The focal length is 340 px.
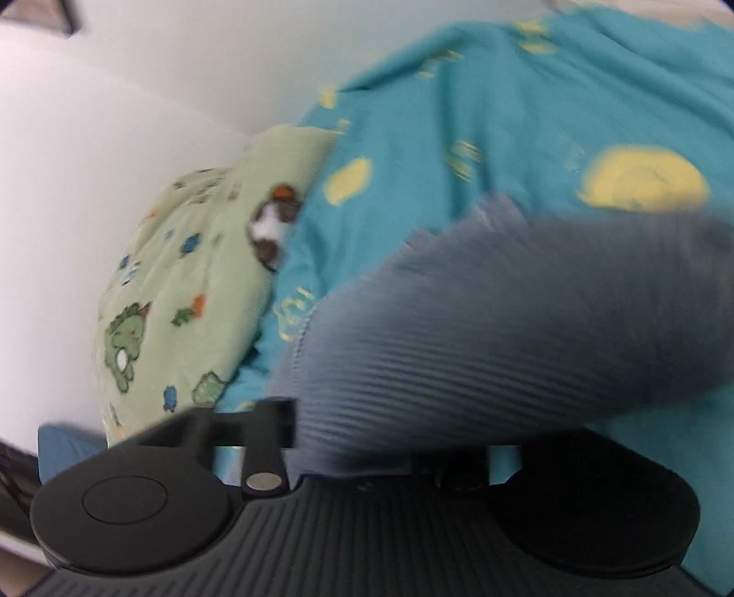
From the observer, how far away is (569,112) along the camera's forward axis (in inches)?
6.04

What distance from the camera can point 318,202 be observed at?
1.198 feet

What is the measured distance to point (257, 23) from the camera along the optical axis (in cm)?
41.1

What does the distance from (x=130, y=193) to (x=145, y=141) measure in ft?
0.565

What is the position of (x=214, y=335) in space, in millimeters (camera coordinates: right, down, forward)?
(-216, 45, 439)

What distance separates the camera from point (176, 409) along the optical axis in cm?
46.9

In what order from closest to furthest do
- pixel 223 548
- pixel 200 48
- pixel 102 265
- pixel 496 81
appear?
pixel 223 548, pixel 496 81, pixel 200 48, pixel 102 265

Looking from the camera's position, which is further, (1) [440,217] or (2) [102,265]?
(2) [102,265]

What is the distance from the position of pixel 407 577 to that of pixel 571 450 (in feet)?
0.152

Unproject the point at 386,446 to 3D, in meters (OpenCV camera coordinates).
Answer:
(0.003, 0.029, 0.065)

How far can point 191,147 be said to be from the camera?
0.918 meters

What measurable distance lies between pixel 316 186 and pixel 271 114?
58.6 cm

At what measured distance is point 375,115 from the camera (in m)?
0.375

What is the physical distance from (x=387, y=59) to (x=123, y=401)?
2.479ft

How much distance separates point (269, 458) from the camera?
0.064 m

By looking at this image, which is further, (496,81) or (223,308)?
(223,308)

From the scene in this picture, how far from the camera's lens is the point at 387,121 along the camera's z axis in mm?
338
